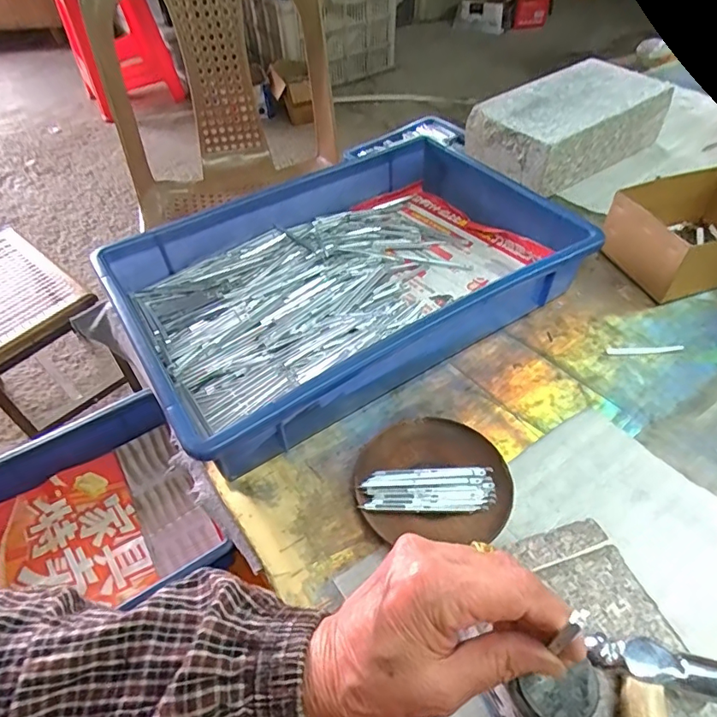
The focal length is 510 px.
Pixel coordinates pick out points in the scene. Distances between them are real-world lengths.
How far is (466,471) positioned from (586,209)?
0.423 metres

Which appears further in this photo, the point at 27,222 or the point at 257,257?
the point at 27,222

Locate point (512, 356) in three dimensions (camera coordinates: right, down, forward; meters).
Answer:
(0.149, -0.002, 0.492)

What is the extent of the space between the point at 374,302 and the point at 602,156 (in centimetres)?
40.2

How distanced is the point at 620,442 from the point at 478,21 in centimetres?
265.3

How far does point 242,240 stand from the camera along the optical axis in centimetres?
57.7

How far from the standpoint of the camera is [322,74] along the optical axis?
2.899 ft

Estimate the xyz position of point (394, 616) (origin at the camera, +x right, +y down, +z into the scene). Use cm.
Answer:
(1.5, 10.7, 21.1)

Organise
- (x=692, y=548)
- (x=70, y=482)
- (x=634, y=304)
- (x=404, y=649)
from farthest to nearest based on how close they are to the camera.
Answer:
(x=70, y=482), (x=634, y=304), (x=692, y=548), (x=404, y=649)

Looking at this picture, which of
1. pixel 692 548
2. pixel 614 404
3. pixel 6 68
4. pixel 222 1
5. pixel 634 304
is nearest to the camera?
pixel 692 548

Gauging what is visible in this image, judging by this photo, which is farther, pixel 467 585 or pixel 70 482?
pixel 70 482

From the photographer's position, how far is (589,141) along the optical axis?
637 mm

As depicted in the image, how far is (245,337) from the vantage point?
483mm

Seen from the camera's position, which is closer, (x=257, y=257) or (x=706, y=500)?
(x=706, y=500)

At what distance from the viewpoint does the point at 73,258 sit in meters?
1.497

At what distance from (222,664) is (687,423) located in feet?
1.329

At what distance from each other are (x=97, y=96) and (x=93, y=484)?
5.546 feet

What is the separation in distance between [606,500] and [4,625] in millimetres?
386

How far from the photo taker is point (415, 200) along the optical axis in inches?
26.48

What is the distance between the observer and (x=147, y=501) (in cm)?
69.5

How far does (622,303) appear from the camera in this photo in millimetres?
531

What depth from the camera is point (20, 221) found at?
1.632m

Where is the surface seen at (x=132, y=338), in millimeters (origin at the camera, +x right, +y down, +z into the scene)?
(-187, -17, 420)
